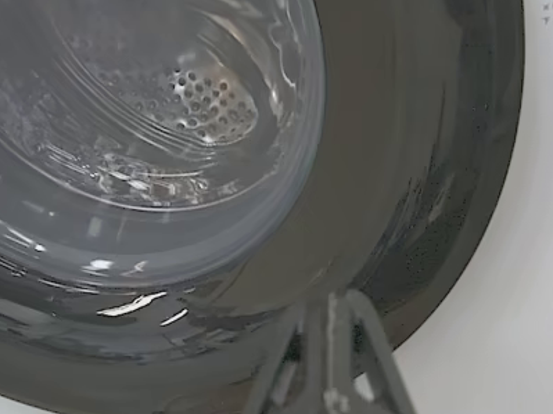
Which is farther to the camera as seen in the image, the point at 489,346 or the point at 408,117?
the point at 489,346

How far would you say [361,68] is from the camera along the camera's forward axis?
0.299 meters

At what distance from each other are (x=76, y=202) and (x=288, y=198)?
0.517 feet

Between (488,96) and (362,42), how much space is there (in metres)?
0.061

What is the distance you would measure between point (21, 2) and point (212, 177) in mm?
143

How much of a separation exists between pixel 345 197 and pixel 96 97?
0.169 m

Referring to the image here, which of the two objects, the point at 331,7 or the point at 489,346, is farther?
the point at 489,346

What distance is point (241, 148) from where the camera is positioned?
0.385m

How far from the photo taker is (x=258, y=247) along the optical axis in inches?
14.55

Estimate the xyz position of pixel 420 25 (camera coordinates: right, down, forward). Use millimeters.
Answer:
(60, -75, 279)

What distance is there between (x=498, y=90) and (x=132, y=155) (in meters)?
0.224

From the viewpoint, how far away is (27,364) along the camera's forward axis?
1.483ft

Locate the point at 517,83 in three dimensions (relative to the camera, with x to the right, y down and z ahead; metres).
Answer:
(0.108, -0.055, 0.297)

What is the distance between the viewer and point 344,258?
0.352m

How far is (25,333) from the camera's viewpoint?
1.469 ft

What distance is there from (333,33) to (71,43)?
17.1 centimetres

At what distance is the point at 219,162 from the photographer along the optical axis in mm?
395

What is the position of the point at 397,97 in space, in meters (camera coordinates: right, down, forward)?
(0.054, -0.048, 0.299)

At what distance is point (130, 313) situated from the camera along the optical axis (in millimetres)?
424

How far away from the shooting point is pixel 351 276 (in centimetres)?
35.6
